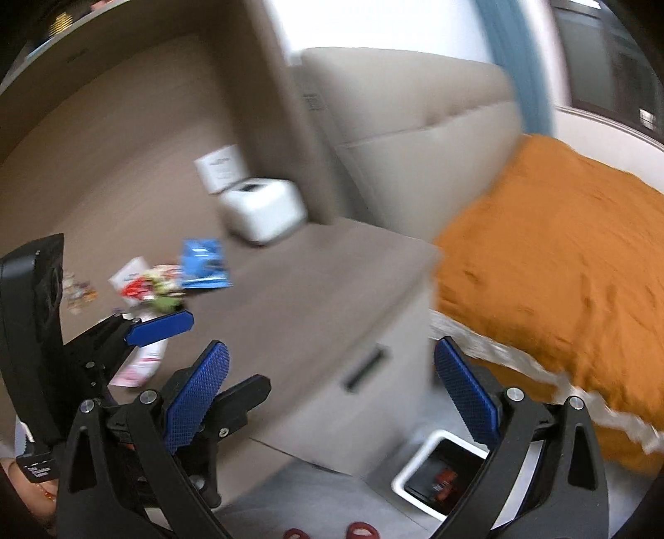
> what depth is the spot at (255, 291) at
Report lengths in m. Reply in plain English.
The image puts the spot at (255, 291) at a depth of 0.36 meters.
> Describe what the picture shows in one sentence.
A gripper with blue textured pads reaches into a bedroom with an orange-covered bed, a cabinet holding small packets and a white device, and a white-rimmed tray or box on the grey floor.
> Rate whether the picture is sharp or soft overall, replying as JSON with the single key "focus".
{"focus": "soft"}
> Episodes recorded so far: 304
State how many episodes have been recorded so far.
304 episodes
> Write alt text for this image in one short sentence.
A black gripper with blue pads is held open in a bedroom beside a bed and a bedside cabinet.
